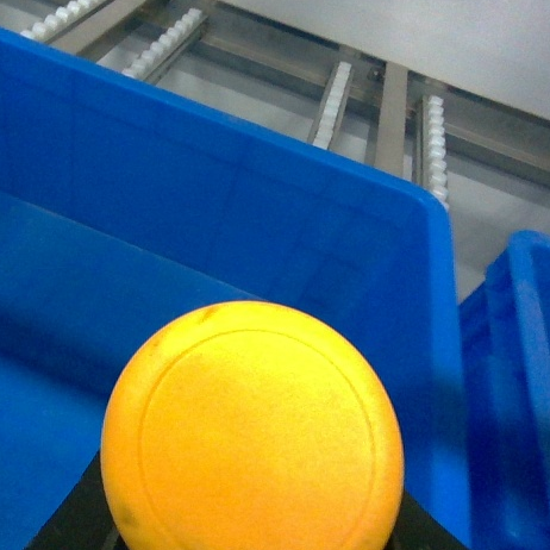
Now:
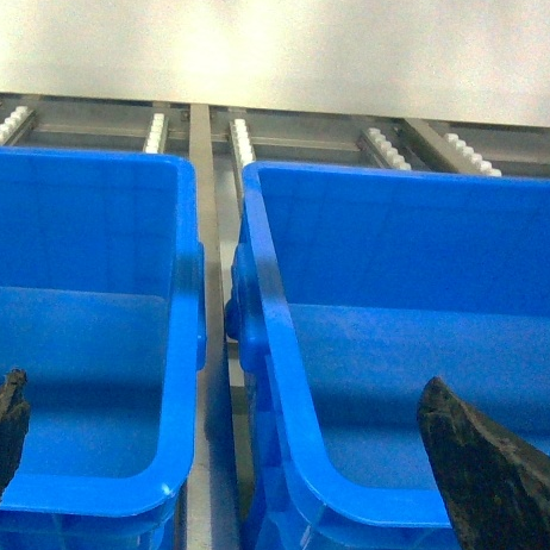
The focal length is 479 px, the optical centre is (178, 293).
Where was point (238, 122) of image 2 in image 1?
[434, 100]
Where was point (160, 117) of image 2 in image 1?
[346, 68]
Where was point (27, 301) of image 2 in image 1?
[175, 280]
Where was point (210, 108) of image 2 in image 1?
[408, 75]
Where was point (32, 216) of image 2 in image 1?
[219, 197]
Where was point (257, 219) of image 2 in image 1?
[528, 331]
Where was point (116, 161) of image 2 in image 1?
[351, 174]
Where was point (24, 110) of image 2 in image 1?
[197, 14]
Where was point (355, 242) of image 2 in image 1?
out of view
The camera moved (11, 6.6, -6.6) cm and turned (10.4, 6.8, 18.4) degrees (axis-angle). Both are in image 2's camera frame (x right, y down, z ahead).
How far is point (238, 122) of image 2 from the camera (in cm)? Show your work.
Match in image 1: (434, 100)
Lens distortion: small
With the camera's turn undone = (434, 100) rotated by (-10.4, -6.8, -18.4) degrees = (301, 147)
Parallax in x = 301 − 238 = 63 px
Pixels from centre = 301 − 178 = 123 px
Depth = (focal length × move right − pixels from centre × move ahead) / parallax = (479 × 11 − 123 × (-6.6)) / 63 = (5269 − (-811.8)) / 63 = 6080.8 / 63 = 96.5 cm
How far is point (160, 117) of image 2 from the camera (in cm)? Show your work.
Match in image 1: (346, 68)
Lens distortion: small
With the camera's turn undone = (346, 68) rotated by (-10.4, -6.8, -18.4) degrees = (218, 142)
Parallax in x = 218 − 160 = 58 px
Pixels from centre = 218 − 178 = 40 px
Depth = (focal length × move right − pixels from centre × move ahead) / parallax = (479 × 11 − 40 × (-6.6)) / 58 = (5269 − (-264)) / 58 = 5533 / 58 = 95.4 cm
